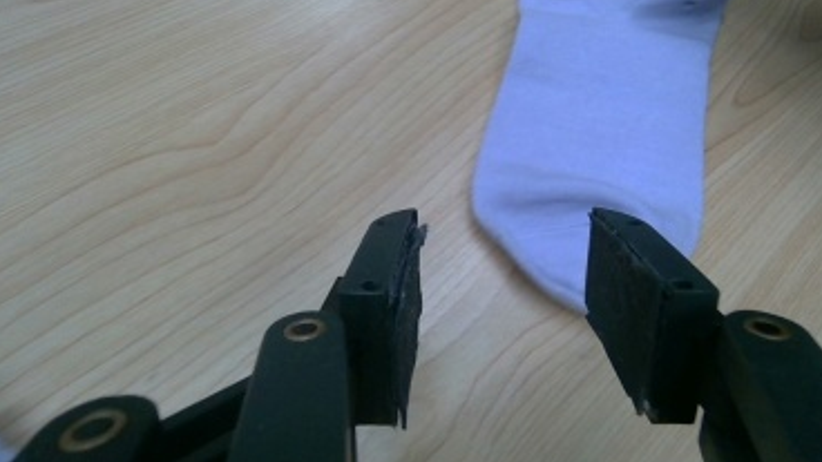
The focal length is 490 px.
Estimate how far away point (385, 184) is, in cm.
17.1
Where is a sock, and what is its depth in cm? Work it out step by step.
Location: (593, 143)
Edges: (494, 111), (701, 145)
Apparent span = √((701 − 494)² + (145 − 111)²) = 210 px
True span ≈ 8.1 cm
Distance = focal length × true span / apparent span = 490 × 8.1 / 210 = 18.9 cm
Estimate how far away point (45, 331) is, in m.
0.14
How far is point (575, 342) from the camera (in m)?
0.15
